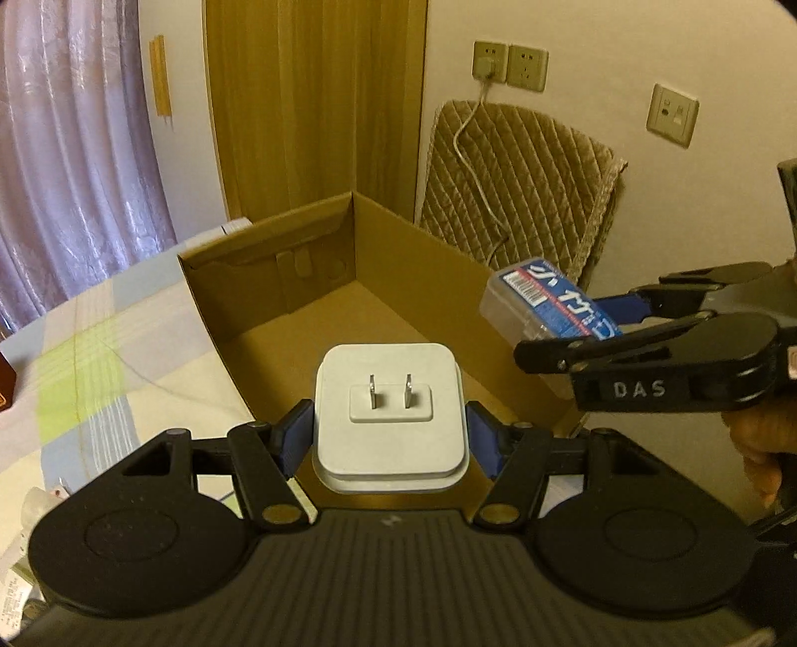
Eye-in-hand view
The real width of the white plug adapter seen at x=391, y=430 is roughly 5.5 centimetres.
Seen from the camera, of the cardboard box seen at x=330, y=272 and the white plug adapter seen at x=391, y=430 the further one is the cardboard box.
